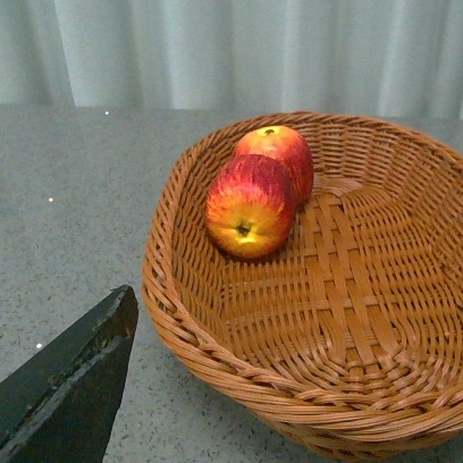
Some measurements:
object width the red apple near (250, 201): 0.062 m
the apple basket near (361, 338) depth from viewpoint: 0.268 m
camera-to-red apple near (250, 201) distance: 0.302 m
